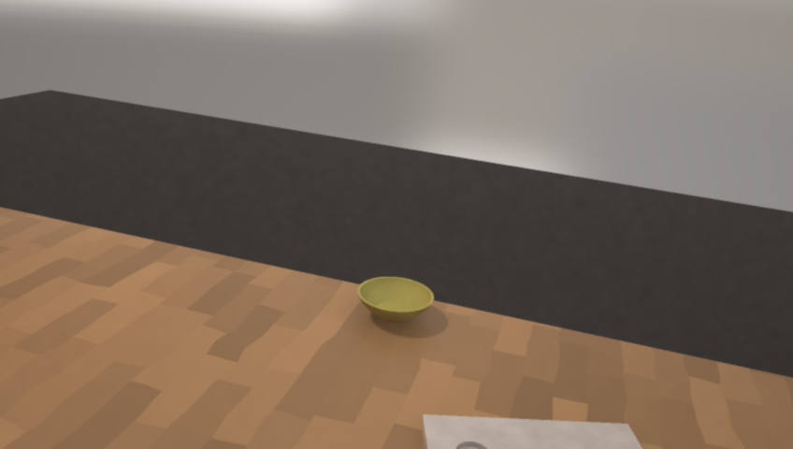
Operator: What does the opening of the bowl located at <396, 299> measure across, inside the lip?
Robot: 7.6 cm
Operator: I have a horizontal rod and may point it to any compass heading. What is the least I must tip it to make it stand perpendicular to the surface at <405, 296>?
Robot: 48°
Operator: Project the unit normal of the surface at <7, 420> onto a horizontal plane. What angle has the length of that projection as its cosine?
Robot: 90°
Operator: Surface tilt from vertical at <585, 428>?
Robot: 90°
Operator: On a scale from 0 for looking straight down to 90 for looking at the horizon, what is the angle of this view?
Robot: 69°
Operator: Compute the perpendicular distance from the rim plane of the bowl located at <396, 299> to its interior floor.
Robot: 2.0 cm
